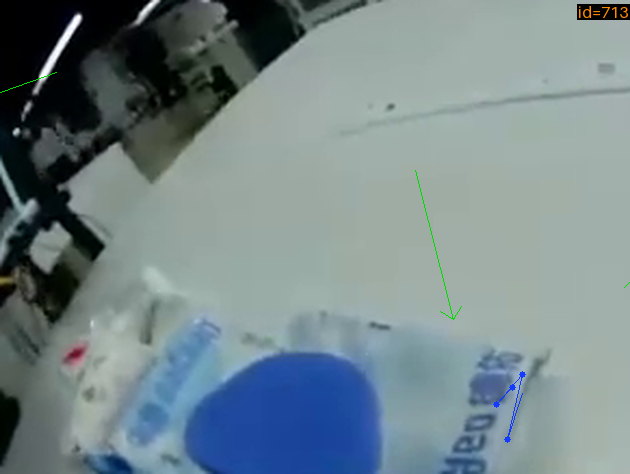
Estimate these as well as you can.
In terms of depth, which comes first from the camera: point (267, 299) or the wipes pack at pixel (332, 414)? The wipes pack at pixel (332, 414).
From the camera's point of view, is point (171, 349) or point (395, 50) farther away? Point (395, 50).
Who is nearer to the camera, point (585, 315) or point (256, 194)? Point (585, 315).
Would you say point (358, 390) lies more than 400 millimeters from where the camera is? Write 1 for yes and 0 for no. 0
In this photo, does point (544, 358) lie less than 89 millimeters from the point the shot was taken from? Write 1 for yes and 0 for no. 0
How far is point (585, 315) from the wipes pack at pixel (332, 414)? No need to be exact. ~114 millimeters.
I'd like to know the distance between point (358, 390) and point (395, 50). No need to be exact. ~501 millimeters.
